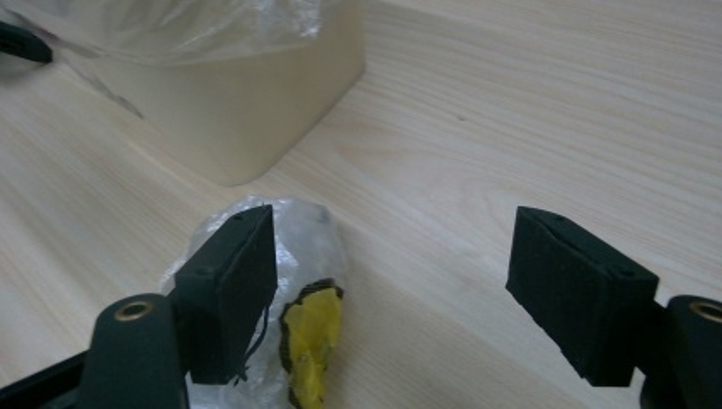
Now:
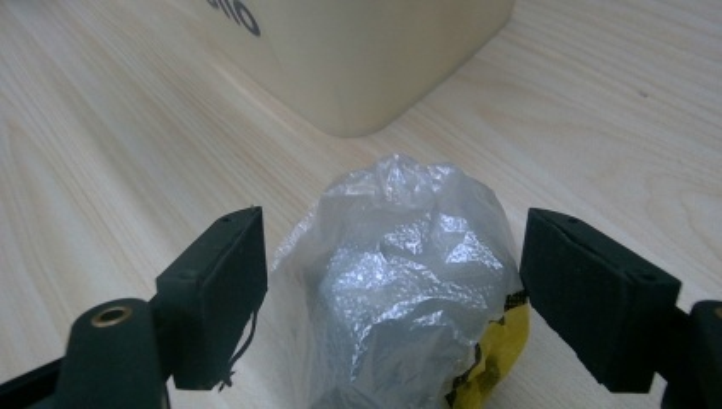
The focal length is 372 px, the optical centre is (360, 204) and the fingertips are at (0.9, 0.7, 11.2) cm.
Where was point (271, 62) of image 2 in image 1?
[160, 136]
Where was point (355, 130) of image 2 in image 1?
[239, 179]
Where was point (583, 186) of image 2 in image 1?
[415, 196]
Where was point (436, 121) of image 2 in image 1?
[305, 162]
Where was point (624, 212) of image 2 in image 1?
[444, 211]
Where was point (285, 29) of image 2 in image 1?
[157, 114]
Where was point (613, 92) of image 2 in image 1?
[439, 120]
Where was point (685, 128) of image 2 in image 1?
[490, 141]
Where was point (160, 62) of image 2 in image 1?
[80, 144]
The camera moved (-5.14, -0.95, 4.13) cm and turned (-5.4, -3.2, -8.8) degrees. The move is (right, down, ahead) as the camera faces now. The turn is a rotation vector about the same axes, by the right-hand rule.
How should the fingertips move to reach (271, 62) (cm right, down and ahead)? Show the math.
In image 1: (160, 136)
Lens distortion: small
With the camera's turn undone = (160, 136) rotated by (5.4, 3.2, 8.8) degrees = (197, 73)
Disparity in x = 197 − 271 = -74 px
Pixels from centre = 197 − 360 = -163 px
Depth = (focal length × move right − pixels from centre × move ahead) ÷ disparity = (372 × (-5.14) − (-163) × 4.13) ÷ (-74) = (-1912.08 − (-673.19)) ÷ (-74) = -1238.89 ÷ (-74) = 16.7 cm
Right of the camera = (x − centre x) × depth ÷ focal length = (271 − 360) × 16.7 ÷ 372 = -4.0 cm
Down from the camera = (y − centre y) × depth ÷ focal length = (62 − 204) × 16.7 ÷ 372 = -6.4 cm
Offset = (right, down, depth) − fingertips = (-4.0, -6.4, 16.7) − (0.9, 0.7, 11.2) = (-4.9, -7.1, 5.5) cm
Is that point where the fingertips would close? no
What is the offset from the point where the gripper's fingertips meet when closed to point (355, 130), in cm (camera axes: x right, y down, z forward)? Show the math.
In image 1: (239, 179)
Lens distortion: small
With the camera's turn undone = (239, 179) rotated by (5.4, 3.2, 8.8) degrees = (268, 128)
Disparity in x = 268 − 355 = -87 px
Pixels from centre = 268 − 360 = -92 px
Depth = (focal length × move right − pixels from centre × move ahead) ÷ disparity = (372 × (-5.14) − (-92) × 4.13) ÷ (-87) = (-1912.08 − (-379.96)) ÷ (-87) = -1532.12 ÷ (-87) = 17.6 cm
Right of the camera = (x − centre x) × depth ÷ focal length = (355 − 360) × 17.6 ÷ 372 = -0.2 cm
Down from the camera = (y − centre y) × depth ÷ focal length = (130 − 204) × 17.6 ÷ 372 = -3.5 cm
Offset = (right, down, depth) − fingertips = (-0.2, -3.5, 17.6) − (0.9, 0.7, 11.2) = (-1.1, -4.2, 6.4) cm
Is that point where the fingertips would close? no
